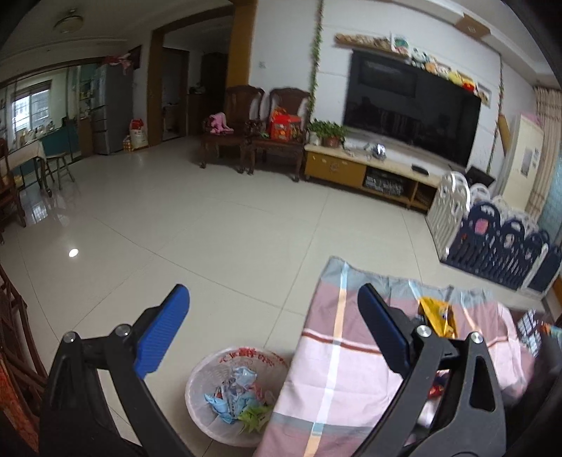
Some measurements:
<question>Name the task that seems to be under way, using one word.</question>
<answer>Tidying</answer>
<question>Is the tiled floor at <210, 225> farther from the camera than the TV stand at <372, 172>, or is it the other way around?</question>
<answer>The TV stand is further away.</answer>
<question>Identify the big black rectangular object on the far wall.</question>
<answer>It is a flat-screen television.</answer>
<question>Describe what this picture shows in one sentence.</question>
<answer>A gripper with blue-padded fingers is held in a home with a tiled floor, near a cloth-covered surface and a round bin with crumpled scraps in it, with a television and wooden chairs in the background.</answer>
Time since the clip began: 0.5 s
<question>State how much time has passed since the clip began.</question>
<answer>0.5 seconds</answer>
